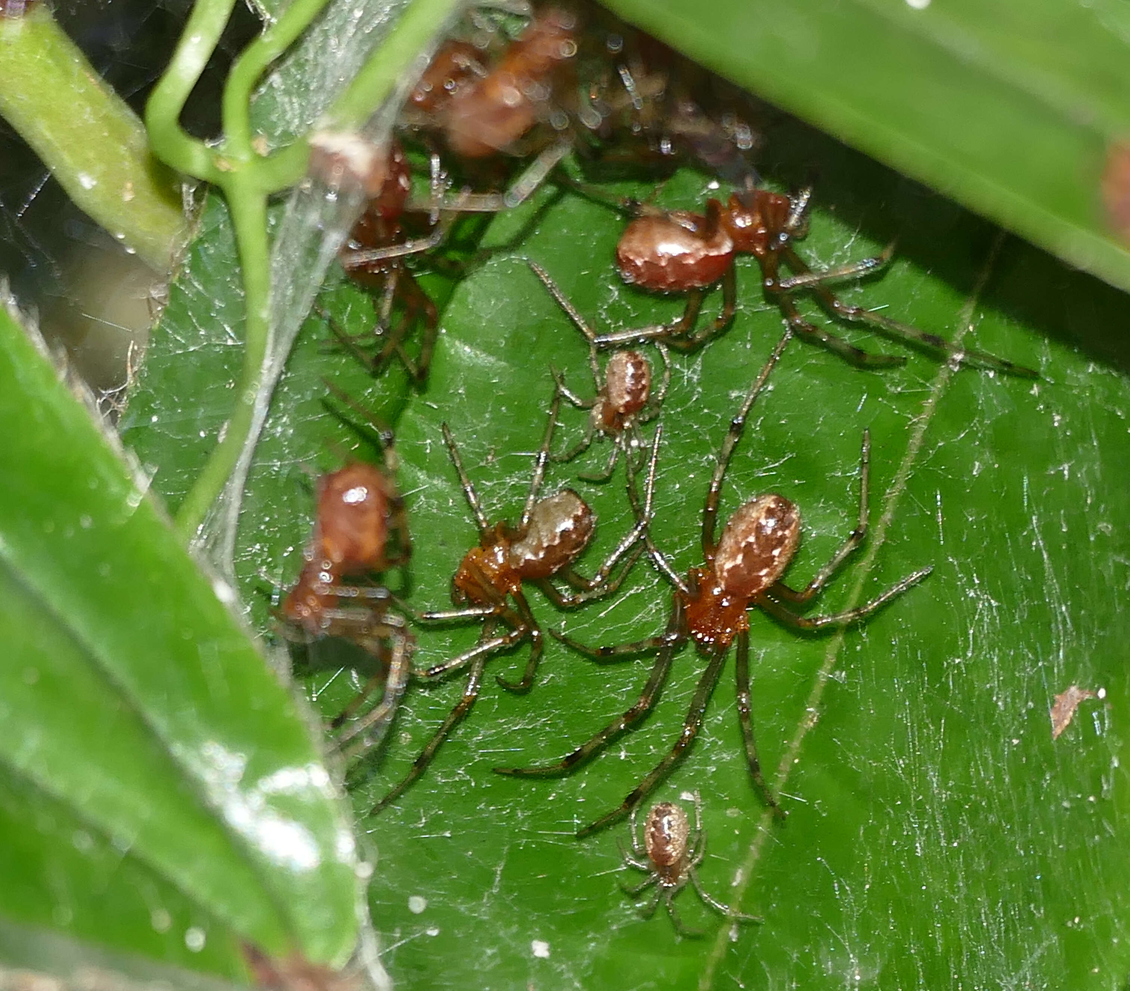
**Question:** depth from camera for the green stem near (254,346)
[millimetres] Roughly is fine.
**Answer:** Roughly 40 mm from the viewpoint.

